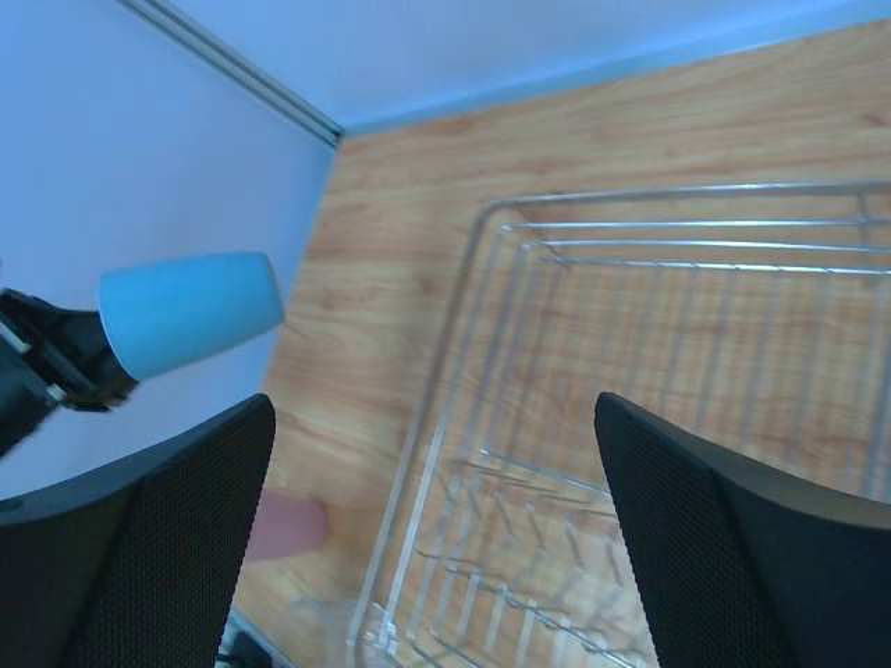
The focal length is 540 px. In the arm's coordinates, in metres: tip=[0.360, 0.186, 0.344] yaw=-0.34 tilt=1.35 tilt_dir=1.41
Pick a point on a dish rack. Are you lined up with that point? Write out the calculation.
Dish rack: at (726, 306)
Where the gripper would land if it went straight down: (731, 503)
Gap right in the image ≈ 0.027 m
Gap up in the image ≈ 0.146 m
Image right, in the arm's axes = (cos(yaw), sin(yaw)) = (cos(-0.34), sin(-0.34)) = (0.943, -0.333)
Image up, in the arm's axes = (-sin(yaw), cos(yaw)) = (0.333, 0.943)
Move = gap right × image right + gap up × image up = 0.027 × (0.943, -0.333) + 0.146 × (0.333, 0.943) = (0.074, 0.129) m
Target = tip + move = (0.360, 0.186) + (0.074, 0.129) = (0.434, 0.315) m
Distance to move = √(0.074² + 0.129²) = 0.149 m
Lined up (within 0.02 m)? 0.149 ≥ 0.02, so no
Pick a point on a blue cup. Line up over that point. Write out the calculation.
Blue cup: at (171, 313)
Where the gripper would land if it went straight down: (731, 503)
Gap right in the image ≈ -0.241 m
Gap up in the image ≈ 0.110 m
Image right, in the arm's axes = (cos(yaw), sin(yaw)) = (cos(-0.34), sin(-0.34)) = (0.943, -0.333)
Image up, in the arm's axes = (-sin(yaw), cos(yaw)) = (0.333, 0.943)
Move = gap right × image right + gap up × image up = -0.241 × (0.943, -0.333) + 0.110 × (0.333, 0.943) = (-0.191, 0.184) m
Target = tip + move = (0.360, 0.186) + (-0.191, 0.184) = (0.169, 0.370) m
Distance to move = √((-0.191)² + 0.184²) = 0.265 m
Lined up before moving (within 0.02 m)? 0.265 ≥ 0.02, so no
